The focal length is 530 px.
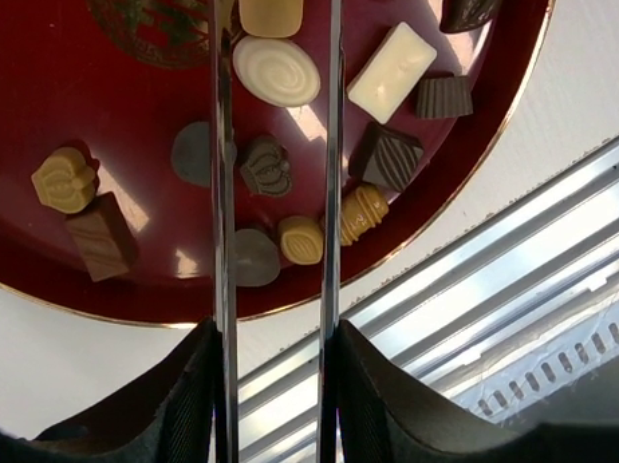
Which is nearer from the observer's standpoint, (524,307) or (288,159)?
(288,159)

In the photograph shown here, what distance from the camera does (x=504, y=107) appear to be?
0.231 meters

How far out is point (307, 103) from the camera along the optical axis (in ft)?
0.761

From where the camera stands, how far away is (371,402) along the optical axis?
89 millimetres

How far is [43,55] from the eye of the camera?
0.218 metres

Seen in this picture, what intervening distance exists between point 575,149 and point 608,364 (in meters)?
0.146

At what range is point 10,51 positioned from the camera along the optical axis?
21.6 centimetres

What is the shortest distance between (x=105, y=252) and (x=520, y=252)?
0.215m

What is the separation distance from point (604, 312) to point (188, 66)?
0.268m

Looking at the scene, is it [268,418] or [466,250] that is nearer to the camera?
[466,250]

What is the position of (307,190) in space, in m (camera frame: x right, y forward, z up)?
(-0.001, 0.255, 0.019)

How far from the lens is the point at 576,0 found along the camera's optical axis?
24.4 centimetres

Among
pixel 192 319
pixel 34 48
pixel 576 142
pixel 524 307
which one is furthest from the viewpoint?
pixel 524 307

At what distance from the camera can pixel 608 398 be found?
0.339m

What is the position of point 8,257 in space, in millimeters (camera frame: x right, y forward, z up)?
(-140, 236, -12)

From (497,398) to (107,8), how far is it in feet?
0.984

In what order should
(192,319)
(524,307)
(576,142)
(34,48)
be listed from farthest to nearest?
(524,307) > (576,142) > (192,319) > (34,48)

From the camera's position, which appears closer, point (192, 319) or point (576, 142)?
point (192, 319)

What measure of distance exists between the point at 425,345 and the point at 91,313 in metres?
0.183

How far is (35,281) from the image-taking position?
237 millimetres

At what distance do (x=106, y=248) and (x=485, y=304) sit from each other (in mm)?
205

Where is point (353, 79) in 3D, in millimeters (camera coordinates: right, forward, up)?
(19, 236, 66)

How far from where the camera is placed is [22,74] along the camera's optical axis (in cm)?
21.9
